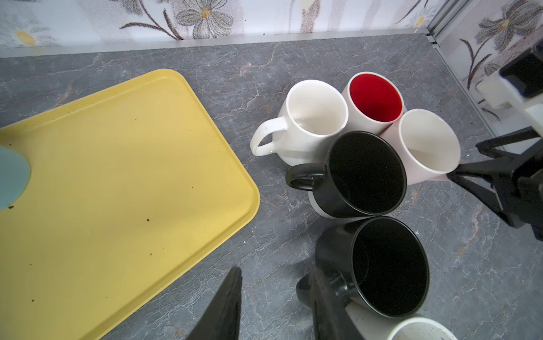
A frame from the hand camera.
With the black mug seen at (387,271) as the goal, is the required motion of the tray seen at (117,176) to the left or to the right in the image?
right

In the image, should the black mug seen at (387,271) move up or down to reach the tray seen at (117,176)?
up

